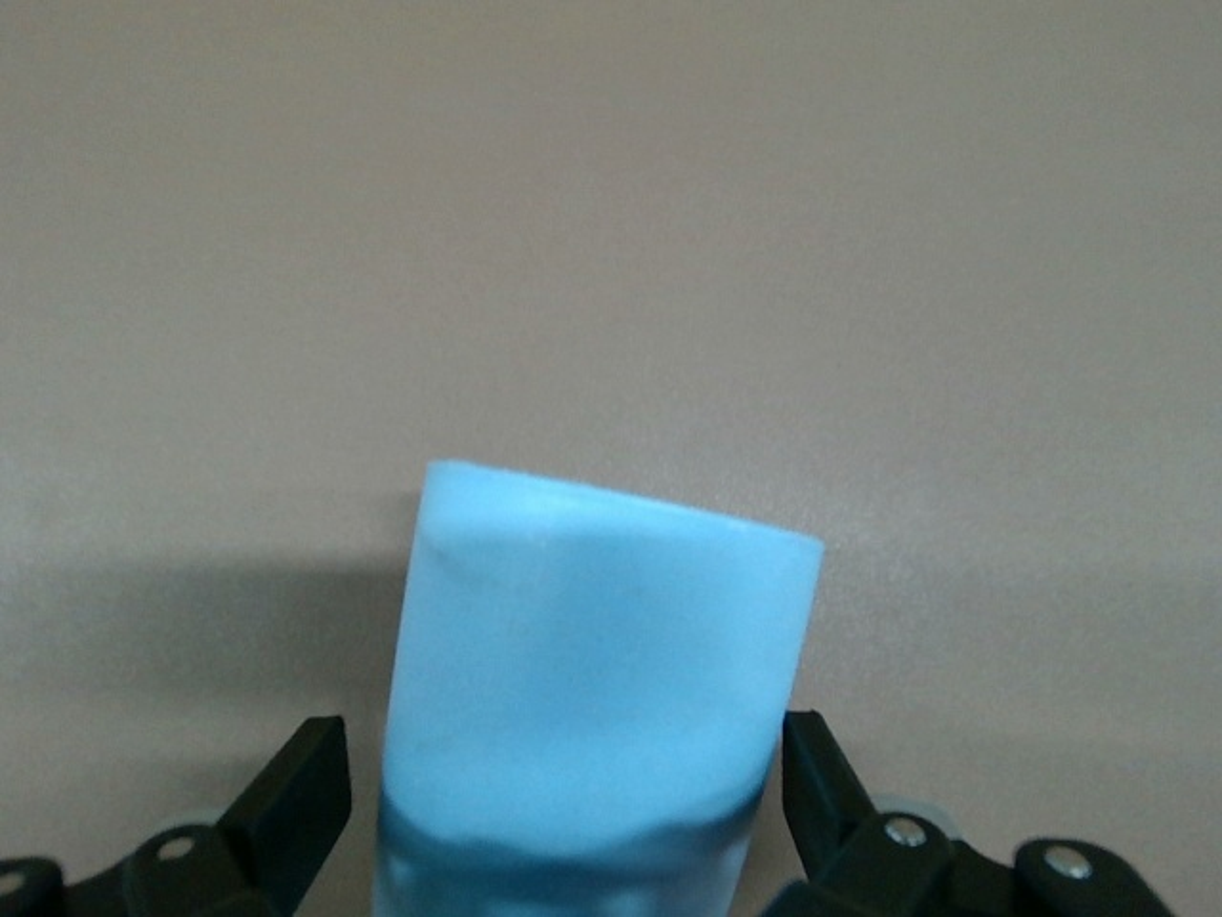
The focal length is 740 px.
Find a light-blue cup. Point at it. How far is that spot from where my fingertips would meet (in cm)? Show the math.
Where the fingertips would meet: at (567, 730), depth ≈ 16.4 cm
Light-blue cup: at (600, 640), depth ≈ 11.4 cm
Ahead = object depth - fingertip depth = 11.4 - 16.4 = -5.0 cm
Right of the fingertips ≈ 0.8 cm
Down from the fingertips ≈ -3.2 cm
Distance = √(ahead² + right² + down²) = √((-5.0)² + 0.8² + (-3.2)²) = 6.0 cm
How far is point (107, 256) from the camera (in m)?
0.188
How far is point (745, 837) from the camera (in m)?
0.135
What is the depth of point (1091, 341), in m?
0.193
